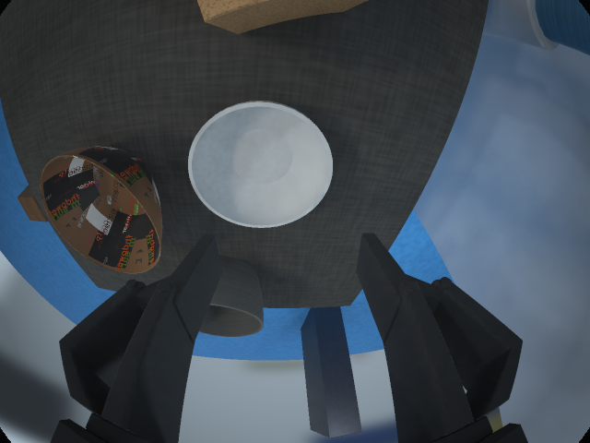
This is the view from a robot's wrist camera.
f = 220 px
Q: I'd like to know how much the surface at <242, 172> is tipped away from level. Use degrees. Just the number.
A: 1
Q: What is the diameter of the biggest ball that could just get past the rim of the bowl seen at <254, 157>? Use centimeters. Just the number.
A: 10.4
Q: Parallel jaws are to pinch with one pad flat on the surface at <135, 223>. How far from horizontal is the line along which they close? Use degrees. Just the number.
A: 32
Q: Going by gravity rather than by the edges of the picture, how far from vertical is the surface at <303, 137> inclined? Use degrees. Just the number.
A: 56
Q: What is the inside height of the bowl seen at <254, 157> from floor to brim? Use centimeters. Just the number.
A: 2.8
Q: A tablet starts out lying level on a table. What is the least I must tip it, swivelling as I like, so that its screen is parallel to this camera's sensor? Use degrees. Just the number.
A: 44
